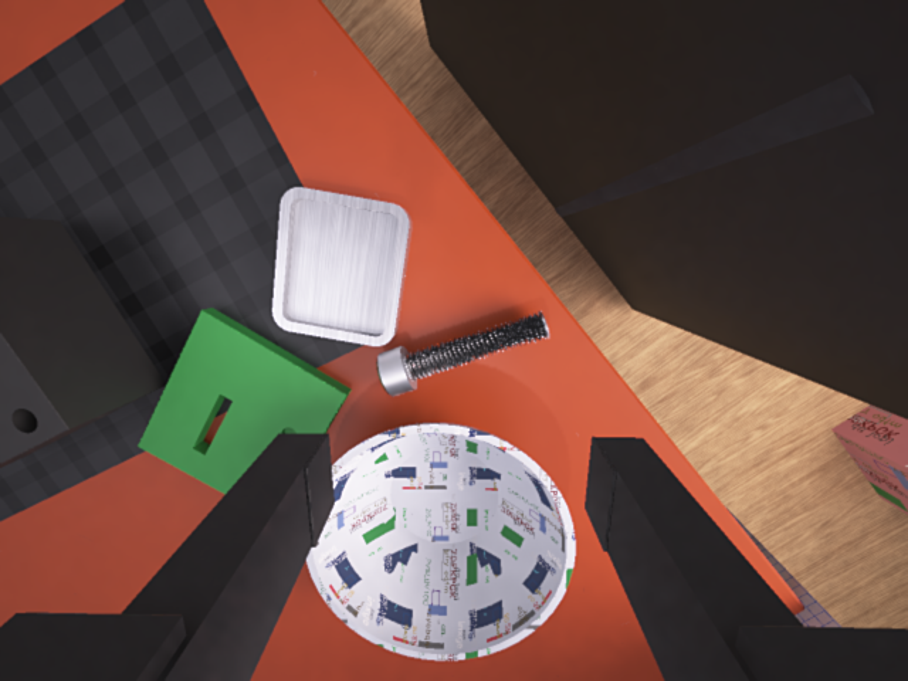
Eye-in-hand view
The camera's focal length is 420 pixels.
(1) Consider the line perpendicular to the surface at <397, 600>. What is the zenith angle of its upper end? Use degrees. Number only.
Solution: 57
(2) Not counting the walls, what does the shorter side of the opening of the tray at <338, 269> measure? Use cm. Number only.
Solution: 7.0
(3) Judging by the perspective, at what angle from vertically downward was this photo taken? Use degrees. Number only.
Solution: 13
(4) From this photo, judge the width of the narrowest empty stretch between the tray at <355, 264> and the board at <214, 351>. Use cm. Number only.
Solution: 2.0
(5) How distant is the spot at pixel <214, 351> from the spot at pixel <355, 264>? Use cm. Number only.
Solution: 11.6
